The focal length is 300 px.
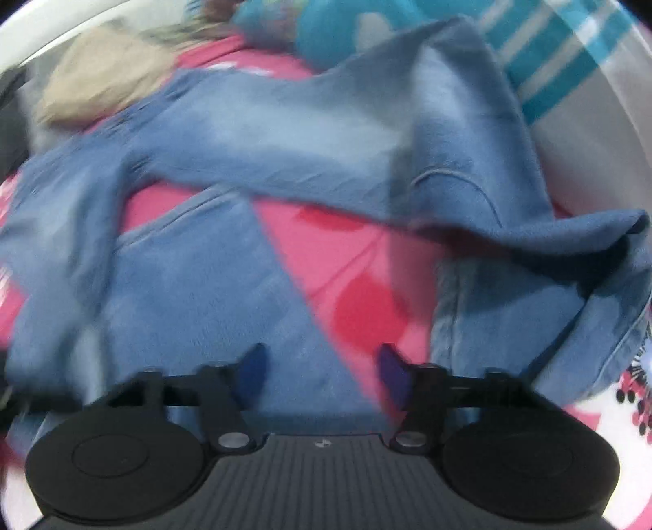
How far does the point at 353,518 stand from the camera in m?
0.04

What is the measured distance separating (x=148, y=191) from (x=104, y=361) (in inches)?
5.39

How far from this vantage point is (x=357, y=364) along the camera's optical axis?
0.13m

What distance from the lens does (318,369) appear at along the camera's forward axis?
130 millimetres

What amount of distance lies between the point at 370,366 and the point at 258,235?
93mm

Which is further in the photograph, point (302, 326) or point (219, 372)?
point (302, 326)

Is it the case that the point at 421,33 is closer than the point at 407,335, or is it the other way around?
the point at 407,335

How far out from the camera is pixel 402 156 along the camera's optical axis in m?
0.19

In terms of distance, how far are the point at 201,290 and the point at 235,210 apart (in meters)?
0.06

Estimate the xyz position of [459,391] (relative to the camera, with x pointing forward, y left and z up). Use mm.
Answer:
(83, -40, -33)

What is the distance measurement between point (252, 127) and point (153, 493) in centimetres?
24.9

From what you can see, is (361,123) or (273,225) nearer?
(273,225)

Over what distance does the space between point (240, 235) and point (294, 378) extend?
0.09m

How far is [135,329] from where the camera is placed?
5.60 inches

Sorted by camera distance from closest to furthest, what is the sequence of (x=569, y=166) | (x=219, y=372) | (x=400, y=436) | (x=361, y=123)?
(x=400, y=436)
(x=219, y=372)
(x=569, y=166)
(x=361, y=123)

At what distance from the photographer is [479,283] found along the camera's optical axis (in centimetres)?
14.5

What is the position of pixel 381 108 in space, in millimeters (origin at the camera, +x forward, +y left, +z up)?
(214, -43, 143)

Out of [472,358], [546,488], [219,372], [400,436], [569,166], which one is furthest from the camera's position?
[569,166]

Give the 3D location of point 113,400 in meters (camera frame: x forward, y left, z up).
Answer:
(0.066, 0.062, -0.033)

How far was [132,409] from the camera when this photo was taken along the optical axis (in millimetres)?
61

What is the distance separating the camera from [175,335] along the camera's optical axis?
0.460ft

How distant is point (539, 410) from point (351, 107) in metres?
0.25

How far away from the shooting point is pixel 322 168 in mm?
187
